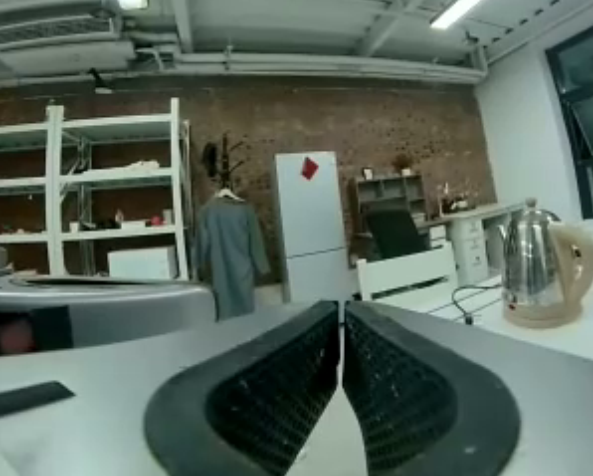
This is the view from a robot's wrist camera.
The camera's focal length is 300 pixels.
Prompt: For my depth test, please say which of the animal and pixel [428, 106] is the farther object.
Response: can't see any animal

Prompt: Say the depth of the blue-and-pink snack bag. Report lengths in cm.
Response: no blue-and-pink snack bag visible

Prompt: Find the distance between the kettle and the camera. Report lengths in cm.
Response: ~45 cm

